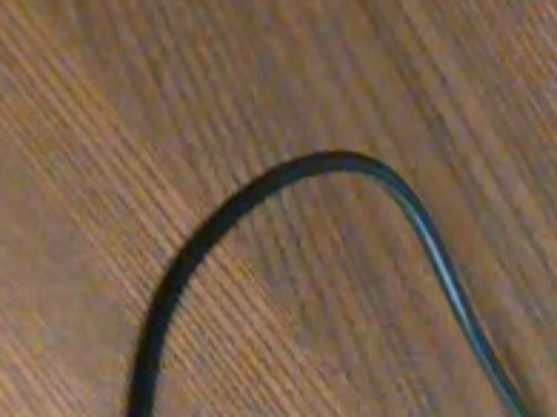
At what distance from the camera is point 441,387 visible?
0.646 ft

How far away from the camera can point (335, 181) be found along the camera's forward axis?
0.200 meters

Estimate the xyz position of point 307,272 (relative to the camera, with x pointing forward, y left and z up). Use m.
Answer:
(0.200, -0.006, -0.014)

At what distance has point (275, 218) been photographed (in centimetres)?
20.1

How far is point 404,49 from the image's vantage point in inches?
7.83

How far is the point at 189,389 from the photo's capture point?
0.662ft

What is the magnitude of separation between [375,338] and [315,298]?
0.015m

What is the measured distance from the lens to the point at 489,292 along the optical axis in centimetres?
19.6

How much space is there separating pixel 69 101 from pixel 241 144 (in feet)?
0.129

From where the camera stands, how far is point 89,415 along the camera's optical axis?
204mm

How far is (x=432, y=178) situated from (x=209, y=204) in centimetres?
4.8

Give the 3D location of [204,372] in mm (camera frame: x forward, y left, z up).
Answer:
(201, 16, -35)

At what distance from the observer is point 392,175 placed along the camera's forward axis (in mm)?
198

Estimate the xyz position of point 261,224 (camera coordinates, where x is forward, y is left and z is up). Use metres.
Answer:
(0.201, 0.004, -0.003)

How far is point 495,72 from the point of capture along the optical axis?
0.647 ft

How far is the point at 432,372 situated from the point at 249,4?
0.291 ft

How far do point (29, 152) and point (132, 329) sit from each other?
4.5cm
